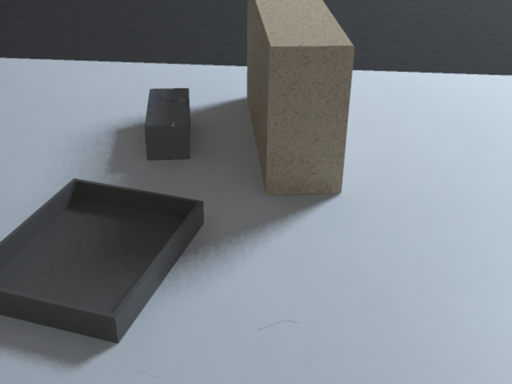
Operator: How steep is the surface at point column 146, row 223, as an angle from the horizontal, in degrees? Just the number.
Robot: 0
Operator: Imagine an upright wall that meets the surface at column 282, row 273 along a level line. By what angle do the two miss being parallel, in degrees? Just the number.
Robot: 90
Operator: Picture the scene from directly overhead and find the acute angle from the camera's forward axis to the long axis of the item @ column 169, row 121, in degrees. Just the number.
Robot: 5
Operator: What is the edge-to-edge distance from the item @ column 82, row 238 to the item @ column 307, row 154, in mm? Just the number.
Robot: 41
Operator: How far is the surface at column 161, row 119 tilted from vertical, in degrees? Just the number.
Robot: 90
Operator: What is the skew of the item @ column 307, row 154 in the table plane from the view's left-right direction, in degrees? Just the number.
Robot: 85
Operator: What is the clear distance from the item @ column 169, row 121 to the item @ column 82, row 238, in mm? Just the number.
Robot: 51
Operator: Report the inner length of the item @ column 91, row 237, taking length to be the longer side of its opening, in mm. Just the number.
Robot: 85
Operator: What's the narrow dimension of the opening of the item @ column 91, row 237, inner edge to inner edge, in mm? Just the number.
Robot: 67
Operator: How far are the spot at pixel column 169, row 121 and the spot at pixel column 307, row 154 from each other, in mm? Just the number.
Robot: 87
